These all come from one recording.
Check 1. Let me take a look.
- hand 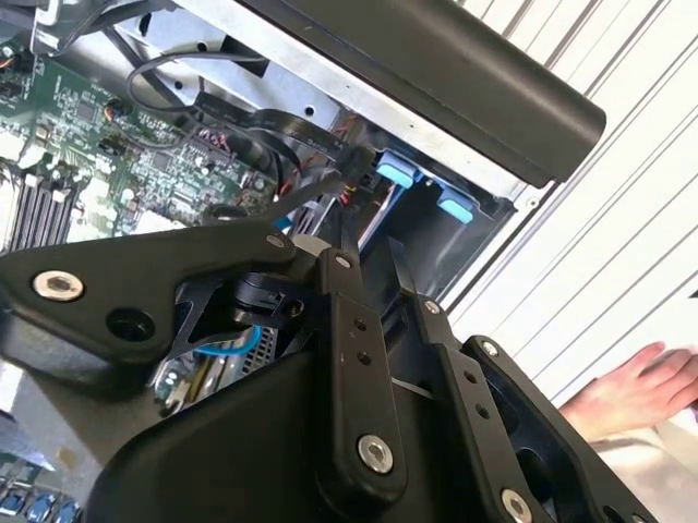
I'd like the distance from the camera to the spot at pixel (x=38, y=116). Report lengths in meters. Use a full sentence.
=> The spot at pixel (x=38, y=116) appears at a camera distance of 0.311 meters.
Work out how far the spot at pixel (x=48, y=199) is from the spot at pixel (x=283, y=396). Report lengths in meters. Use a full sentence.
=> The estimated distance from the spot at pixel (x=283, y=396) to the spot at pixel (x=48, y=199) is 0.352 meters.
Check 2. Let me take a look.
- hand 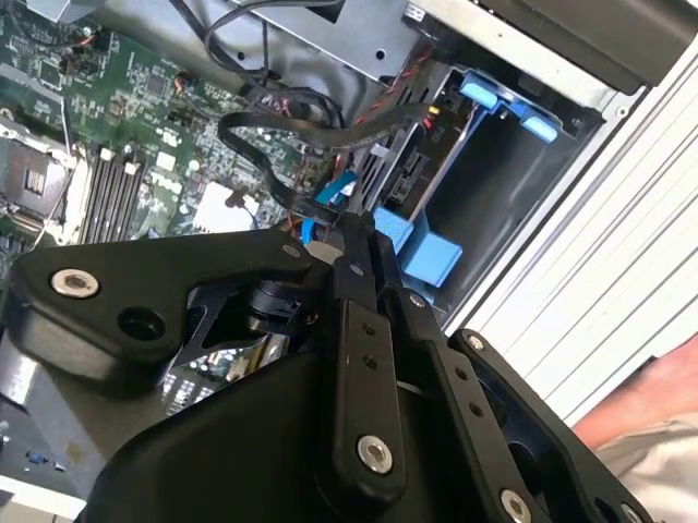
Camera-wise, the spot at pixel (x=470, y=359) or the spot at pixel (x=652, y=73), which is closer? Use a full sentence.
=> In the depth comparison of the spot at pixel (x=470, y=359) and the spot at pixel (x=652, y=73), the closer one is the spot at pixel (x=470, y=359).
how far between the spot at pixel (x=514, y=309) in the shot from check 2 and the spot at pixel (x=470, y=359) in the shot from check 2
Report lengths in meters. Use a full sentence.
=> The distance separating the spot at pixel (x=514, y=309) in the shot from check 2 and the spot at pixel (x=470, y=359) in the shot from check 2 is roughly 0.336 meters.
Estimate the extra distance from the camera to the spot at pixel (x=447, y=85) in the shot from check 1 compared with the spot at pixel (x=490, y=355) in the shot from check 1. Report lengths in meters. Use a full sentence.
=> The front-to-back separation from the spot at pixel (x=490, y=355) in the shot from check 1 back to the spot at pixel (x=447, y=85) in the shot from check 1 is 0.044 meters.
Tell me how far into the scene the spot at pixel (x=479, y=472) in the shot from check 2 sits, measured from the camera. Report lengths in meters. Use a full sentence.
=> The camera sees the spot at pixel (x=479, y=472) in the shot from check 2 at a depth of 0.070 meters.
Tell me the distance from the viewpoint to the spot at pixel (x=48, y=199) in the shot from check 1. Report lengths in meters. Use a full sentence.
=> The spot at pixel (x=48, y=199) in the shot from check 1 lies at roughly 0.338 meters from the camera.
